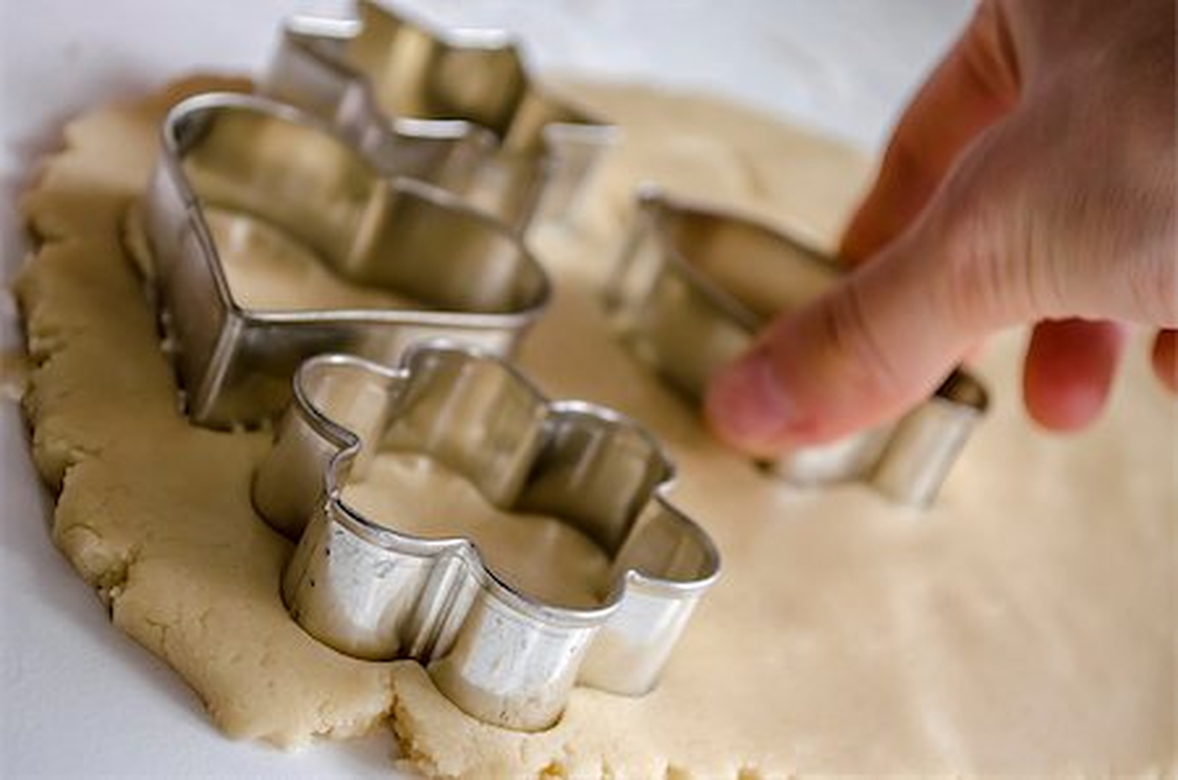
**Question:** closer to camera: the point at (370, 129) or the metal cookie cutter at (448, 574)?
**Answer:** The closer one is the metal cookie cutter at (448, 574).

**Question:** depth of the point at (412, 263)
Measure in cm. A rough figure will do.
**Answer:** Roughly 41 cm.

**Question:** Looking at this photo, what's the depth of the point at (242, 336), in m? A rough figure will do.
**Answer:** The depth is 0.36 m.

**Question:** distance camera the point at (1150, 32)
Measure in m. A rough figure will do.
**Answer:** 0.35 m.

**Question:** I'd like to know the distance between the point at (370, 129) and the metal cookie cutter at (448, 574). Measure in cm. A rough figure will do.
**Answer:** I get 11 cm.

